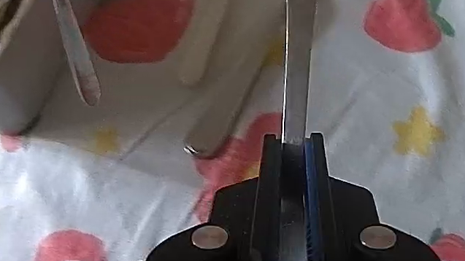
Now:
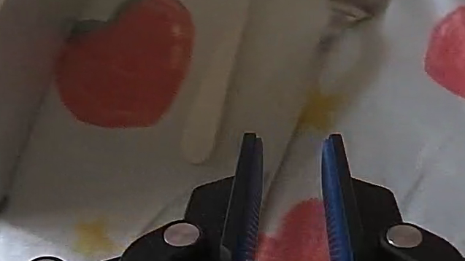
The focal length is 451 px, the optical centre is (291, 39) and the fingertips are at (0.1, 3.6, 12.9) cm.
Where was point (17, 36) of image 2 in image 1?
[58, 0]
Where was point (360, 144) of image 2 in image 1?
[309, 77]
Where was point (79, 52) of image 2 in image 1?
[106, 12]
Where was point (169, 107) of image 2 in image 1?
[172, 49]
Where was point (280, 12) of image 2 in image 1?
out of view
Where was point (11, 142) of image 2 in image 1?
[48, 74]
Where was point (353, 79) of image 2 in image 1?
[307, 33]
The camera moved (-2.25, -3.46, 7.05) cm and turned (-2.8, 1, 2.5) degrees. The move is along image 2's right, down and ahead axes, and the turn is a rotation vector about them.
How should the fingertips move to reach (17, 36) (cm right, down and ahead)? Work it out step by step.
Same point in image 1: (58, 0)
Lens distortion: too large to triangulate
Depth ≈ 18.6 cm
Right of the camera ≈ -13.1 cm
Down from the camera ≈ -0.1 cm
From the fingertips = (right, down, depth) − fingertips = (-13.1, -0.1, 18.6) − (0.1, 3.6, 12.9) = (-13.2, -3.7, 5.7) cm
Between the fingers? no
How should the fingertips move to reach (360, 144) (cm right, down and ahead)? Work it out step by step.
Same point in image 1: (309, 77)
Lens distortion: small
Corrected for the turn = (309, 77) rotated by (2.8, -1, -2.5) degrees = (302, 54)
Disparity in y = 54 − 144 = -90 px
Pixels from centre = 54 − 39 = 15 px
Depth = (focal length × move down − pixels from centre × move ahead) ÷ disparity = (451 × (-3.46) − 15 × 7.05) ÷ (-90) = (-1560.46 − 105.75) ÷ (-90) = -1666.21 ÷ (-90) = 18.5 cm
Right of the camera ≈ 2.9 cm
Down from the camera ≈ 4.5 cm
From the fingertips = (right, down, depth) − fingertips = (2.9, 4.5, 18.5) − (0.1, 3.6, 12.9) = (2.8, 0.9, 5.6) cm
Between the fingers? no
